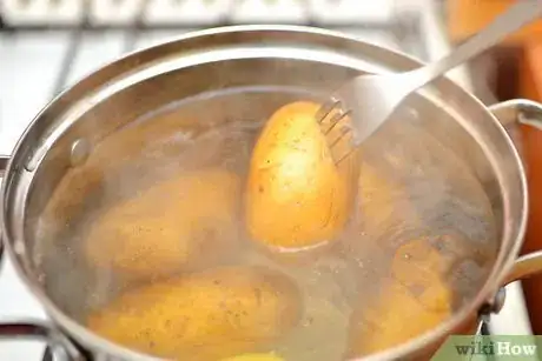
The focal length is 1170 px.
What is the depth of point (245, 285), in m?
0.596
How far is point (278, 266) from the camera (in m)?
0.611
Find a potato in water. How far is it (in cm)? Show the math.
Position in the image: (167, 226)
Opposite edges: (87, 258), (239, 196)
Apparent size = √((239 − 87)² + (258 − 196)²) = 164 px
Actual size ≈ 8.8 cm
Distance = focal length × actual size ÷ apparent size = 1170 × 8.8 ÷ 164 = 62.8 cm
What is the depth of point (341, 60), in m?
0.666
